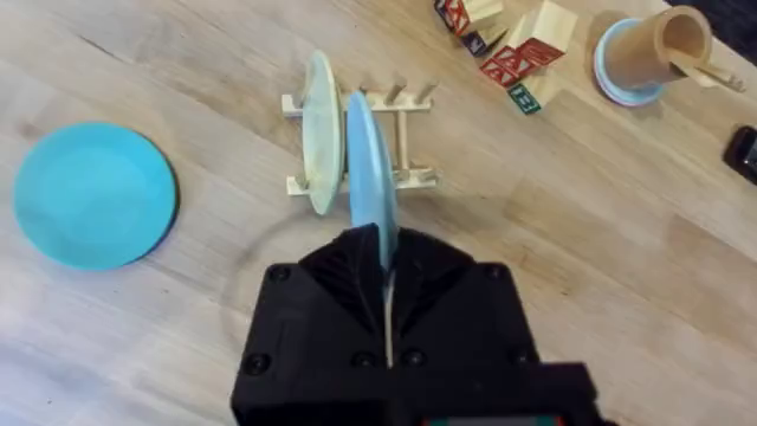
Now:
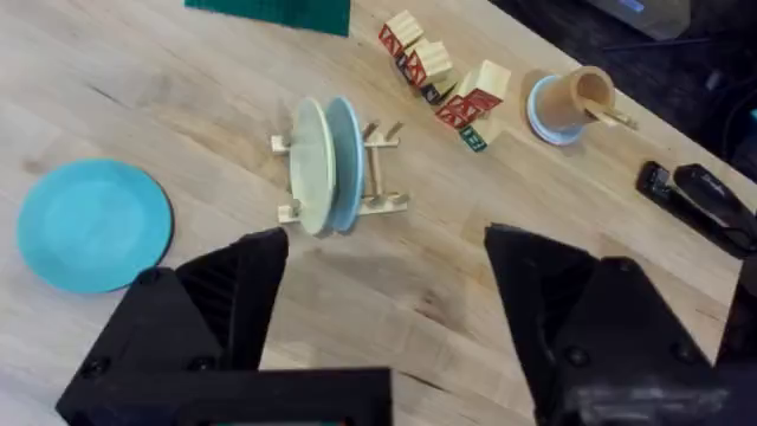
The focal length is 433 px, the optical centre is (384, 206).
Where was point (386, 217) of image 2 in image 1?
[411, 192]
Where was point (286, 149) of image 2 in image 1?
[299, 111]
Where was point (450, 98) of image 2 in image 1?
[498, 50]
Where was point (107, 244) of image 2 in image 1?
[108, 217]
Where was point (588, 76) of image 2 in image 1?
[679, 20]
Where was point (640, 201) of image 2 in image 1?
[727, 176]
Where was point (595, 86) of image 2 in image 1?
[688, 34]
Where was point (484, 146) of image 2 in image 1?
[537, 108]
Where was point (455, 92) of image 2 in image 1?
[505, 42]
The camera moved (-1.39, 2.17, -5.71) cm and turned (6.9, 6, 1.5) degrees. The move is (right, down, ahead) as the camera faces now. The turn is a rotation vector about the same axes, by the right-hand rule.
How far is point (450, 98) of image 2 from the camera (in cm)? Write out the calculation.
Same point in image 1: (498, 50)
Lens distortion: small
Without the rotation = (498, 50) rotated by (-6.9, -6, -1.5) degrees = (444, 107)
Parallax in y = 107 − 98 = 9 px, too small to triangulate
Estimated depth ≈ 43.4 cm
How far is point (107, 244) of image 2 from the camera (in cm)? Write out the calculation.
Same point in image 1: (108, 217)
Lens distortion: small
Without the rotation = (108, 217) rotated by (-6.9, -6, -1.5) degrees = (37, 281)
Parallax in x = 37 − 107 = -70 px
Pixels from centre = 37 − 384 = -347 px
Depth = (focal length × move right − pixels from centre × move ahead) ÷ parallax = (433 × (-1.39) − (-347) × (-5.71)) ÷ (-70) = (-601.87 − 1981.37) ÷ (-70) = -2583.24 ÷ (-70) = 36.9 cm
